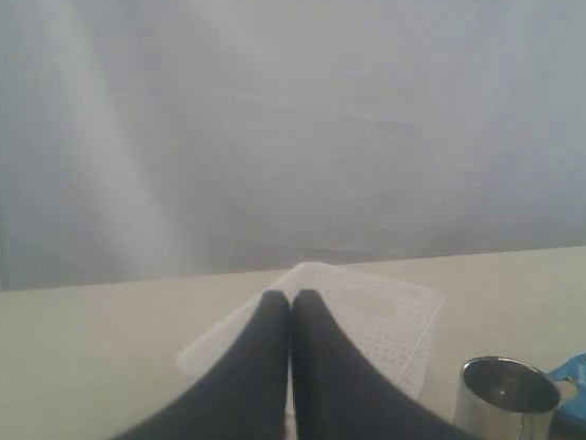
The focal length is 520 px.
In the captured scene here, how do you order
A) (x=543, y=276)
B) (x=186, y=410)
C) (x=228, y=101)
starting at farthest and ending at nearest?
(x=228, y=101), (x=543, y=276), (x=186, y=410)

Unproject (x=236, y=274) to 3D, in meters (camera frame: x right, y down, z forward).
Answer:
(-0.079, 0.077, 0.731)

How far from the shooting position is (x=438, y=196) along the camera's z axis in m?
1.08

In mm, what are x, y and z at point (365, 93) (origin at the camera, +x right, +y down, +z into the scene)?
(136, -238, 967)

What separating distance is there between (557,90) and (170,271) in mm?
852

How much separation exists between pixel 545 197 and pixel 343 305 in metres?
0.81

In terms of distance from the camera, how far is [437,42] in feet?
3.17

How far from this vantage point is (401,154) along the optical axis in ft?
3.38

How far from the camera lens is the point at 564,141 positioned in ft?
3.62

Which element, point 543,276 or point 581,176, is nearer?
point 543,276

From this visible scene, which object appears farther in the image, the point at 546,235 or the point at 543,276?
the point at 546,235

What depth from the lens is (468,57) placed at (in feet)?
3.24

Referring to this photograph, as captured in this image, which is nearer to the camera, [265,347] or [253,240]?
[265,347]

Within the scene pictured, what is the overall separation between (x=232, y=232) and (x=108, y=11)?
0.43 meters

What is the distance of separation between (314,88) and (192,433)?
92.0 cm

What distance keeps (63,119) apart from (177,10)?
255mm

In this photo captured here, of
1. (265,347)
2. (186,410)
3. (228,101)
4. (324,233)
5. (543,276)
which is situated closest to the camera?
(186,410)

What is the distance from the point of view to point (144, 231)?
3.090 ft

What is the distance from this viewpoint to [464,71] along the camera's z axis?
99.7 centimetres

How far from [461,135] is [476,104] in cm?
6.6

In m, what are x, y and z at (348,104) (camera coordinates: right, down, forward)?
(0.104, -0.216, 0.967)

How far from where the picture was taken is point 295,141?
38.04 inches

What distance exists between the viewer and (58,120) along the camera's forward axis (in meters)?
0.84
